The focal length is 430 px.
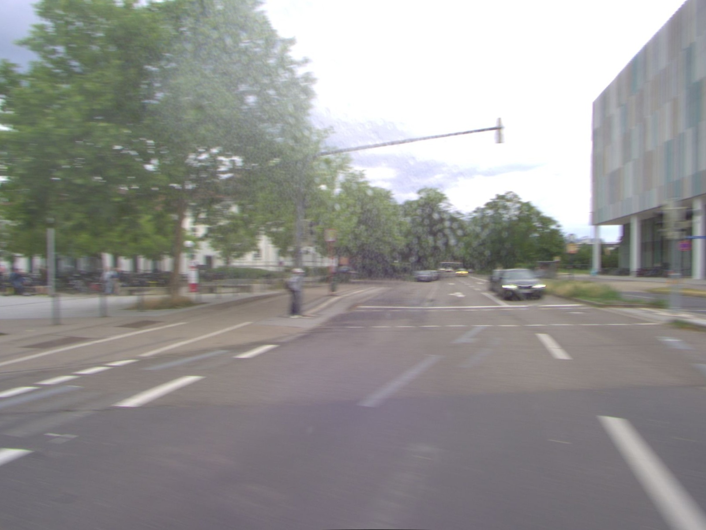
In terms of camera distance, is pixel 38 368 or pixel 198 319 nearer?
pixel 38 368

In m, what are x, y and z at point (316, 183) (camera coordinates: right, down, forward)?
(-1.41, -3.03, 16.87)

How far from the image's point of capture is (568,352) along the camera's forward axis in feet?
25.0

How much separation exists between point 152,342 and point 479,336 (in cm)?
732

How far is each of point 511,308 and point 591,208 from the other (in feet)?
212

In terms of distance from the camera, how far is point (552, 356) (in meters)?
7.32

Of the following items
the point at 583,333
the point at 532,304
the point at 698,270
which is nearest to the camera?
the point at 583,333

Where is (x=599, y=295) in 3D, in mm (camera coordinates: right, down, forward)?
(10916, 1294, 18638)

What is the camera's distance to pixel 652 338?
8772 millimetres

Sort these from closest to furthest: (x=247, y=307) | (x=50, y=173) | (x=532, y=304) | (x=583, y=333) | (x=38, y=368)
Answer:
1. (x=38, y=368)
2. (x=583, y=333)
3. (x=50, y=173)
4. (x=247, y=307)
5. (x=532, y=304)

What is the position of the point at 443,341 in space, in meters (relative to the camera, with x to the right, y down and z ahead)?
(1.97, 1.59, 9.26)

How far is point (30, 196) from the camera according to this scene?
12.1 m

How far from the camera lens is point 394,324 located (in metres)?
12.9

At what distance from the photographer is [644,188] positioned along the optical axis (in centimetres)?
5224

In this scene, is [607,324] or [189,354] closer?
[189,354]

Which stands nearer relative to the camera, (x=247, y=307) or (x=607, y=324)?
(x=607, y=324)

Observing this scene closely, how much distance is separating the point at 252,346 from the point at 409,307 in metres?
9.92

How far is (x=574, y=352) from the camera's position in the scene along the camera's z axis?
24.7ft

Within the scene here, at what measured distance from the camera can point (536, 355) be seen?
7.41 m

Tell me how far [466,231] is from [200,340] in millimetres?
73288

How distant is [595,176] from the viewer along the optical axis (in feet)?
227

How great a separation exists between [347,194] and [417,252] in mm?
23921

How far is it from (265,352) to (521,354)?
481 cm
